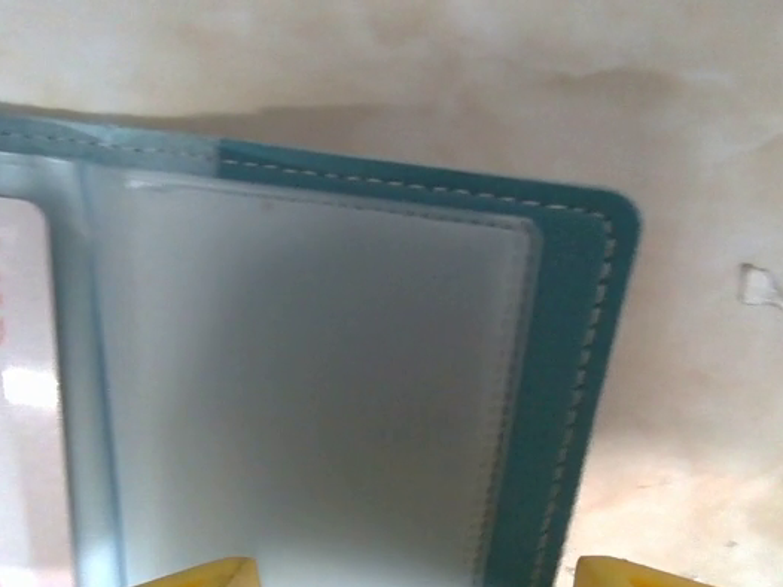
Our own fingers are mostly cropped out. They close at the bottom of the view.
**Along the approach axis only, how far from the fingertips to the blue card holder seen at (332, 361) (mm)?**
19 millimetres

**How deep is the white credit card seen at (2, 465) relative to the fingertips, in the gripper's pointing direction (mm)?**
7 millimetres

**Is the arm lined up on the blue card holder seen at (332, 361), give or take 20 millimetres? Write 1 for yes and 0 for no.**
0

